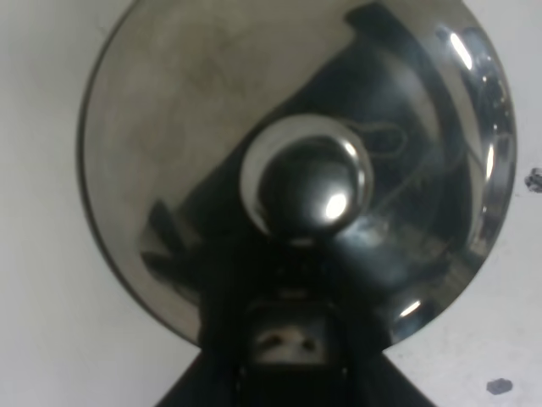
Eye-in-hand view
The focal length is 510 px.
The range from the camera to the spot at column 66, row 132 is 24.1 centimeters.
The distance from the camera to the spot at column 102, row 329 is 24.7 centimeters.
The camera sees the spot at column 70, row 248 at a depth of 24.5 centimeters.
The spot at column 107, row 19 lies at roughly 23.4 centimeters from the camera.
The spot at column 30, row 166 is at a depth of 24.4 centimeters.
